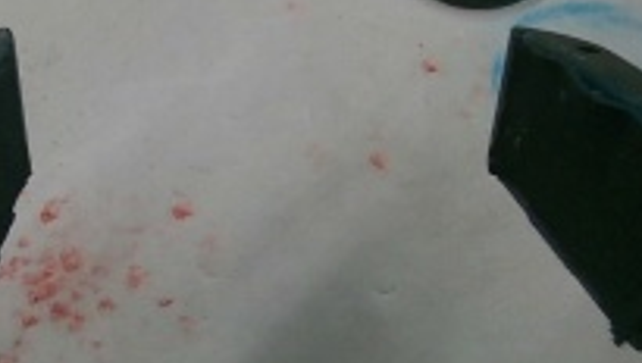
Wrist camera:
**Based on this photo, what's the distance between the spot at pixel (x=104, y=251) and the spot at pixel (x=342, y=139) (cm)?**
Around 6.0cm.

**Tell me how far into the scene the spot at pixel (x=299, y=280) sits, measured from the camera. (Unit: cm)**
The spot at pixel (x=299, y=280) sits about 14.5cm away.

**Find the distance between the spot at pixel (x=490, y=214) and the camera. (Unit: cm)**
14.9cm, roughly.

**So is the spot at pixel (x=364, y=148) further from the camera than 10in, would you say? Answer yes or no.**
No

